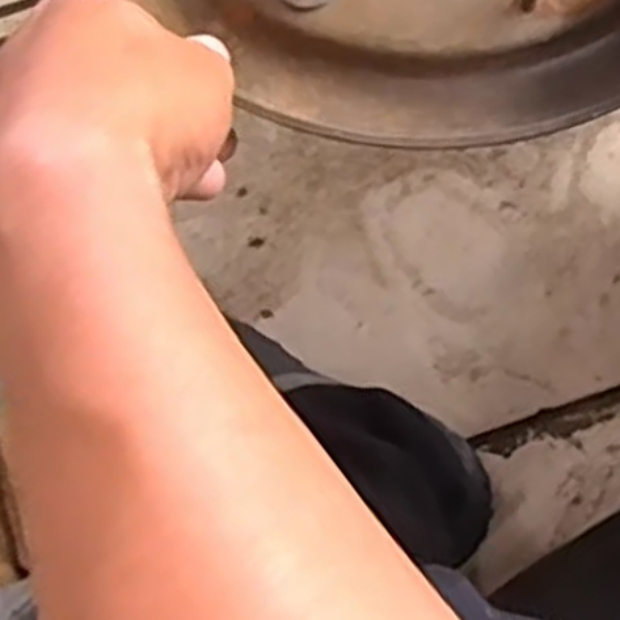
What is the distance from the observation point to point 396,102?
1.194ft

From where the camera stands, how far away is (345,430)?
0.567m

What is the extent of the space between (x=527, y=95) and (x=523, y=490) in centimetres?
39.7

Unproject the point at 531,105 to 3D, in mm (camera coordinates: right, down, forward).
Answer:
(80, -74, 356)

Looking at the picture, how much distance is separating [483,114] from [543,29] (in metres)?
0.037

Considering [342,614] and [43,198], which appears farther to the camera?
[43,198]

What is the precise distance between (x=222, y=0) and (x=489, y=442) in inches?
16.38

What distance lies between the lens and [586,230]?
694mm

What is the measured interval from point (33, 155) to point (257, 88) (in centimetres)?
13.9

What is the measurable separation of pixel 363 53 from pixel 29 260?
0.165m

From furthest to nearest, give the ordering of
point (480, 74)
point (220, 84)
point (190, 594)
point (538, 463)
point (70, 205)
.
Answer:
1. point (538, 463)
2. point (480, 74)
3. point (220, 84)
4. point (70, 205)
5. point (190, 594)

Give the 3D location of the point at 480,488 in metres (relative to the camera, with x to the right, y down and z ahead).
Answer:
(0.109, 0.112, 0.653)

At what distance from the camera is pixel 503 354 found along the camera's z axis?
70.0 centimetres

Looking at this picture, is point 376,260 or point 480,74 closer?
point 480,74

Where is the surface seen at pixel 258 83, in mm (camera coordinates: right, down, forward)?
(-18, -83, 372)

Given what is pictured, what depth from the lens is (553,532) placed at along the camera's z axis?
69.0 cm

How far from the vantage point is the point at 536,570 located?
1.639 feet

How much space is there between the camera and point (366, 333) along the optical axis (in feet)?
2.338

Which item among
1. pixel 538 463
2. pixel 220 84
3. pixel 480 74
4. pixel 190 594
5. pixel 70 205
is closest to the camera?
pixel 190 594

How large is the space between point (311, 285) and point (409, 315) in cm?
7.2

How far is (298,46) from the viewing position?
365 mm

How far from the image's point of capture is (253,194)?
738 millimetres

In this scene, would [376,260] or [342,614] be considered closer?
[342,614]
